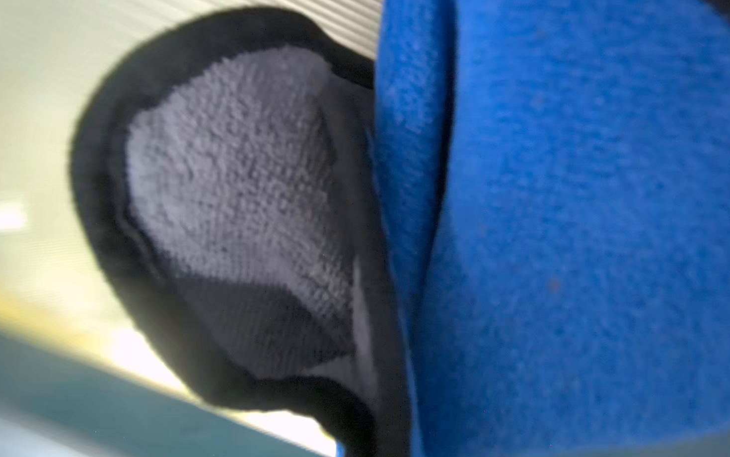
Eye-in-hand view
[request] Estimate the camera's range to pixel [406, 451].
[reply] 67 millimeters.
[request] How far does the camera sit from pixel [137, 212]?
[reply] 64 millimeters.
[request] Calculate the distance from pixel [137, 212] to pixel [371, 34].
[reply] 113 millimeters.
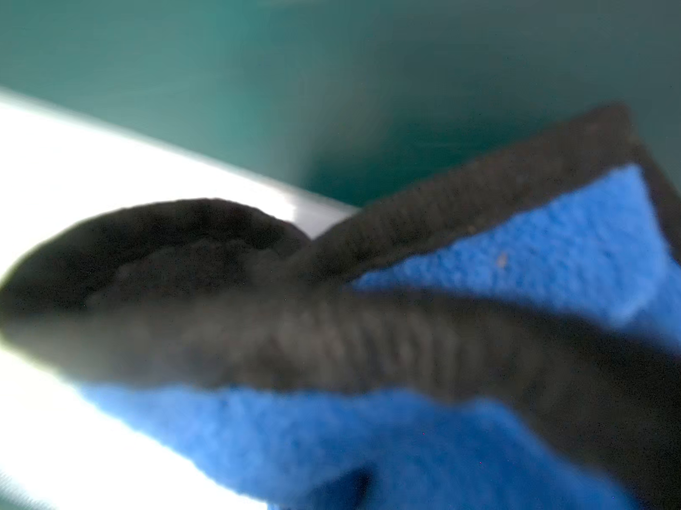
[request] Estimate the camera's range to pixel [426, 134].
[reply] 84 millimeters.
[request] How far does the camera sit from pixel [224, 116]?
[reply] 93 millimeters.
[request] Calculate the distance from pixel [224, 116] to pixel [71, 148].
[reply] 66 millimeters.
